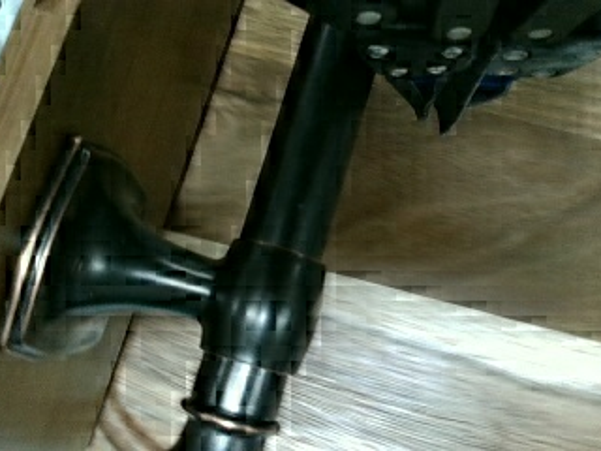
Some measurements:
Please tell me the depth of the point at [372, 188] as seen from the camera. (in cm)

Approximately 21.3 cm.

What's the straight distance from the point at [581, 171] over to the point at [372, 188], in cm?

Approximately 7.7 cm.

How far off is the point at [192, 166] from whoever took this picture, in cm?

Approximately 21.5 cm.

In this picture, how far from the camera is the point at [581, 171], in cm?

Approximately 21.1 cm.

What is the true 3D distance from the point at [506, 382] to the point at [348, 232], in cm?

Approximately 7.5 cm.

Estimate depth: the point at [447, 425]. (in cm)

Approximately 19.8 cm.

Range to the point at [348, 232], in cm?

Approximately 21.1 cm.

8.5 cm — is the point at [506, 382] closer than that to the camera? Answer yes or no.

No.

